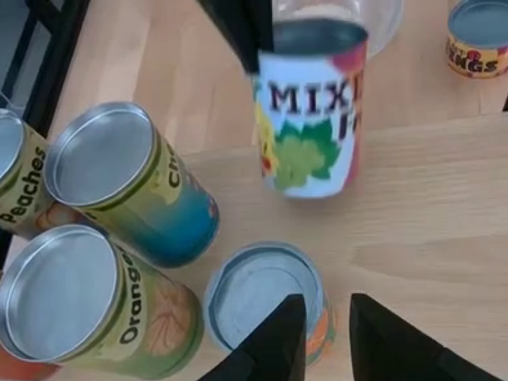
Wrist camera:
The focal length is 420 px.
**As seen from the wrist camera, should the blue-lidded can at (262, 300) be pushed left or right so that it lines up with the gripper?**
right

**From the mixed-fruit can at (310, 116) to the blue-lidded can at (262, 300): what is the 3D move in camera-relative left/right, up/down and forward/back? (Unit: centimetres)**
left 2.6, then down 9.8, then forward 0.8

